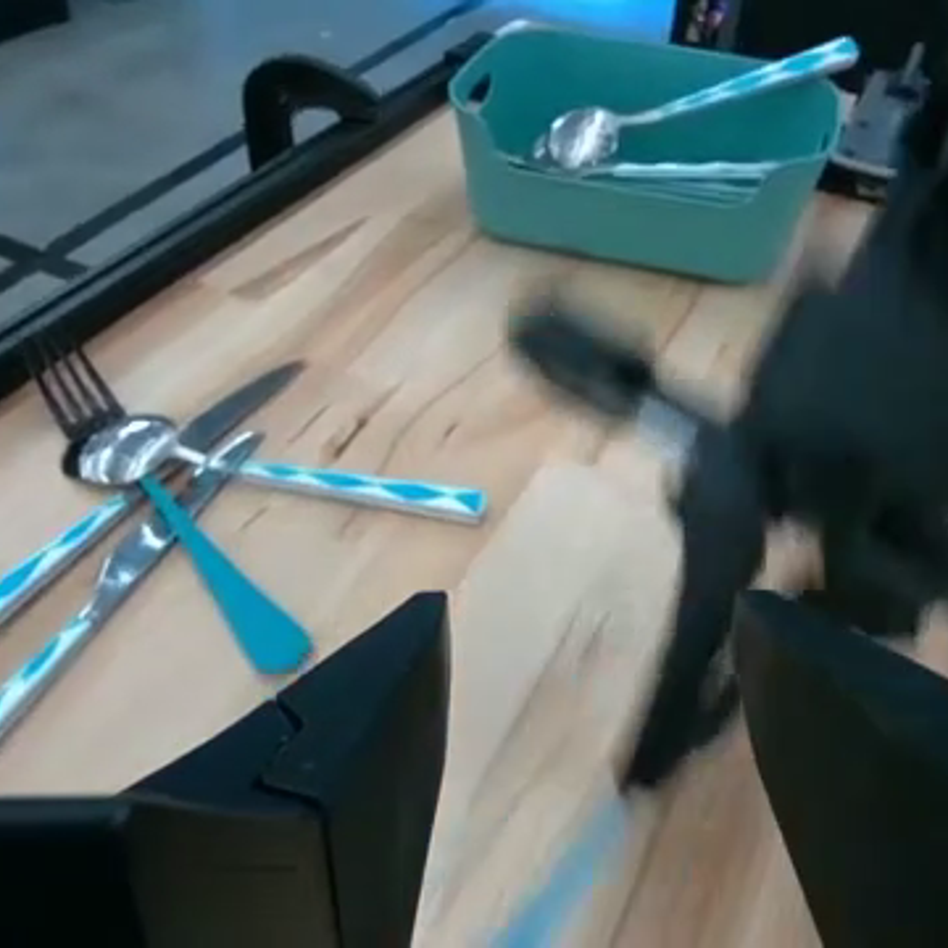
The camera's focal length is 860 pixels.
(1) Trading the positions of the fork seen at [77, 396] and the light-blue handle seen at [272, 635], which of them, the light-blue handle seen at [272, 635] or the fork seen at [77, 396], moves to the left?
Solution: the light-blue handle
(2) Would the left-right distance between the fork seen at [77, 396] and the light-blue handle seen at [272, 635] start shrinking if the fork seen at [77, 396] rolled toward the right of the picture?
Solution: yes
